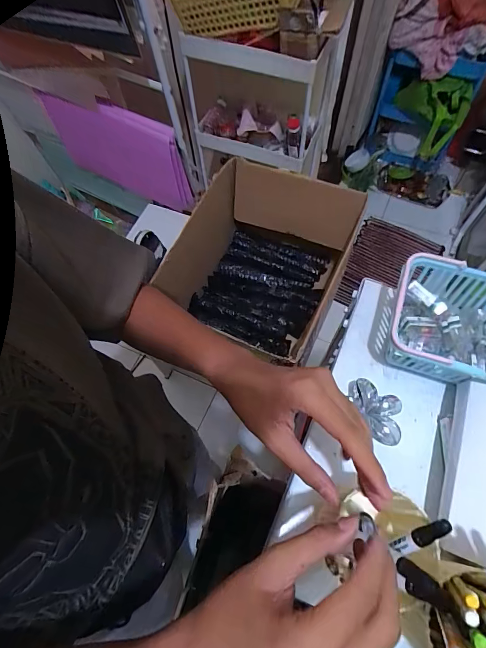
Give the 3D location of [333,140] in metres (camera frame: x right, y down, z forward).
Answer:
(0.485, -0.979, 1.907)

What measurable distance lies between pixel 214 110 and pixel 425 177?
144.0 centimetres

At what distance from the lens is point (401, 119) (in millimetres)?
1768

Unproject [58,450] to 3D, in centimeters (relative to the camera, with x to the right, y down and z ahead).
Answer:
(-17.8, 12.2, 34.4)

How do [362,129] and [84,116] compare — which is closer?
[84,116]

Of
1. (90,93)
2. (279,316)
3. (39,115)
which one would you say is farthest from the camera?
(39,115)

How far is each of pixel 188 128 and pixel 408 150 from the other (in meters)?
1.382

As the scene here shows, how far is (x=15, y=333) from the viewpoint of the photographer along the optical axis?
0.281 meters

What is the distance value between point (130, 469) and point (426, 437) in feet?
1.150

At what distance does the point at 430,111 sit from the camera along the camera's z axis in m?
1.636

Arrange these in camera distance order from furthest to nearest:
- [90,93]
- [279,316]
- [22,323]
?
[90,93], [279,316], [22,323]

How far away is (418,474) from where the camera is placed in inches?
15.43

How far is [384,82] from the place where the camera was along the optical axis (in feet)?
5.534

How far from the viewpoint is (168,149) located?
1091 mm

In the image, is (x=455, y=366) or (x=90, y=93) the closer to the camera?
(x=455, y=366)

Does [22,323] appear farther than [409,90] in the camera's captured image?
No

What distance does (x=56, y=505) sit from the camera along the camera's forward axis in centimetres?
36.3

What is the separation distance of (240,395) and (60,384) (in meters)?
0.163

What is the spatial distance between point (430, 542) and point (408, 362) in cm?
18.9

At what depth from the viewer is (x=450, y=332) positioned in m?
0.402

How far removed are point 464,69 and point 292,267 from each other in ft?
4.195

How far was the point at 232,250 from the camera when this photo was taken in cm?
91.9

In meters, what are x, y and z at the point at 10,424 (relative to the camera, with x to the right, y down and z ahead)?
(-0.183, 0.080, 0.281)
